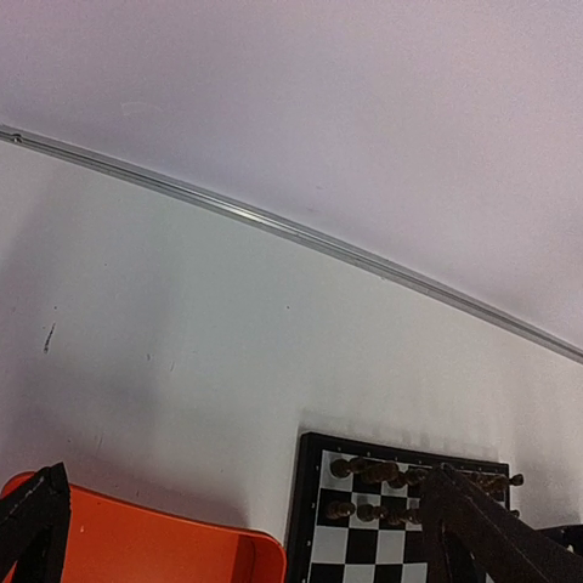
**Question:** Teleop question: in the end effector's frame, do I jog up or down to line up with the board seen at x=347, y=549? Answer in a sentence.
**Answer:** To aim directly at the board seen at x=347, y=549, the end effector must shift, in its own frame, down.

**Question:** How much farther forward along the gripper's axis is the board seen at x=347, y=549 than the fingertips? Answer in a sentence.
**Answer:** Only counting the approach direction, the board seen at x=347, y=549 is forward of the fingertip plane by 10.4 centimeters.

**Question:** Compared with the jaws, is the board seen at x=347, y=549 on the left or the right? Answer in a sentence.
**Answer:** To grasp the board seen at x=347, y=549, the jaws have to slide right.

